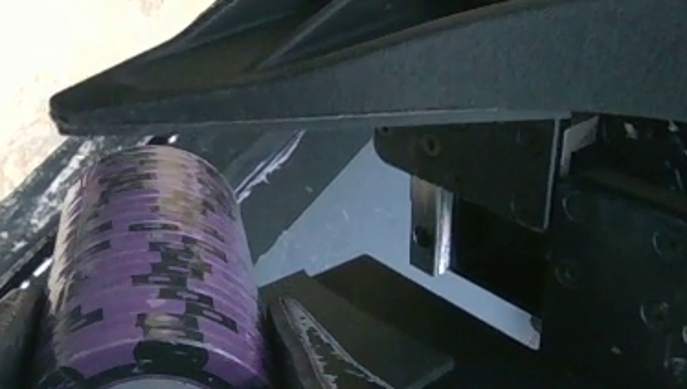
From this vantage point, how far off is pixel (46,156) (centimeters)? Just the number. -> 34.6
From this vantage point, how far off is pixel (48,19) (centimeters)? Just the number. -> 32.2
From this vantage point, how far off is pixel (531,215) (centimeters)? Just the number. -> 17.0
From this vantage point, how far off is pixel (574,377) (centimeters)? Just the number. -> 16.7
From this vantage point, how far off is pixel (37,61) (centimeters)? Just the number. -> 32.5
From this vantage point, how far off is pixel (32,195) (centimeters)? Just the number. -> 34.8
